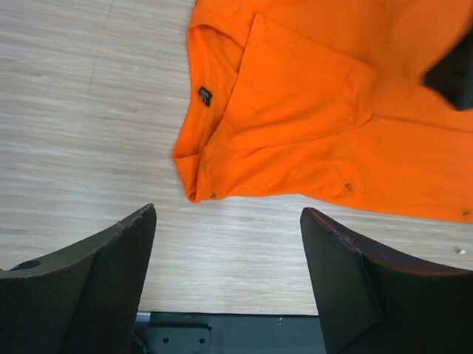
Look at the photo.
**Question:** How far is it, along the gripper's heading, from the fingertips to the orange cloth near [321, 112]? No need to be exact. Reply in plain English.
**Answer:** Around 20 centimetres forward.

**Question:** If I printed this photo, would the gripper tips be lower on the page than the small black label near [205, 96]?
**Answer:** Yes.

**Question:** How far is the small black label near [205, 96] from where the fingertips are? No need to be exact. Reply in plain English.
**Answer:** It measures 20 centimetres.

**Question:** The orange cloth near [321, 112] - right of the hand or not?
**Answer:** Yes

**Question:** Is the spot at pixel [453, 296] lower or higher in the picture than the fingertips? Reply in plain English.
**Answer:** In the picture, the spot at pixel [453, 296] appears lower than the fingertips.

